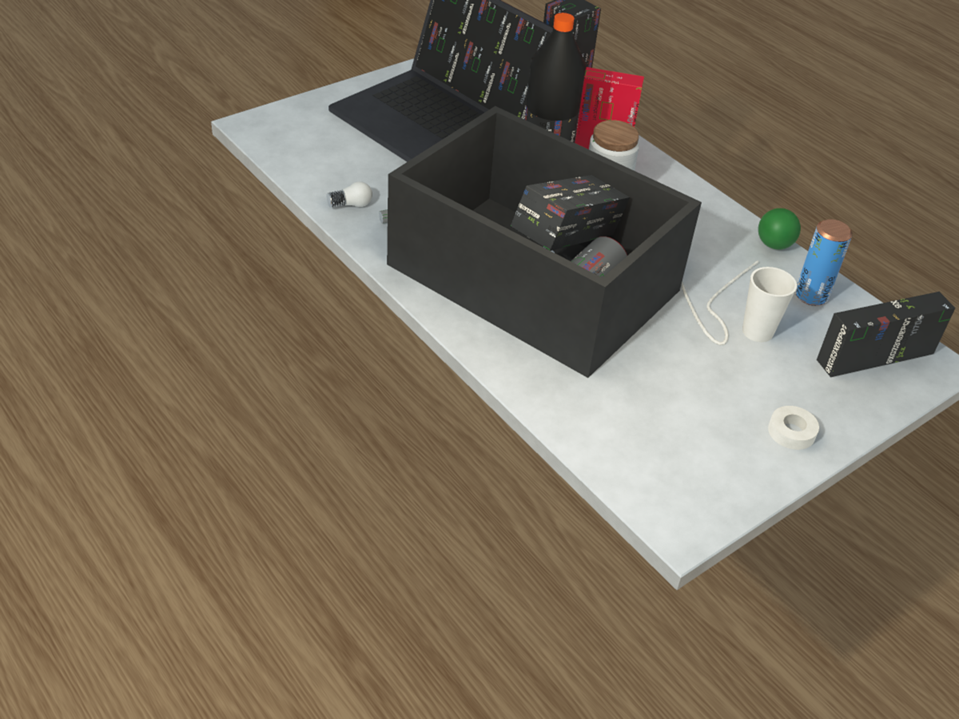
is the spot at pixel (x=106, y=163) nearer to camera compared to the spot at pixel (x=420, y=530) no
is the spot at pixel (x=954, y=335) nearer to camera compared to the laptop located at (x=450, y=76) no
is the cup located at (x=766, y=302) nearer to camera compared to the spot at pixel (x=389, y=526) yes
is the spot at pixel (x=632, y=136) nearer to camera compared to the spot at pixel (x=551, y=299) no
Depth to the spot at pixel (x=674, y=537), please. 142 cm
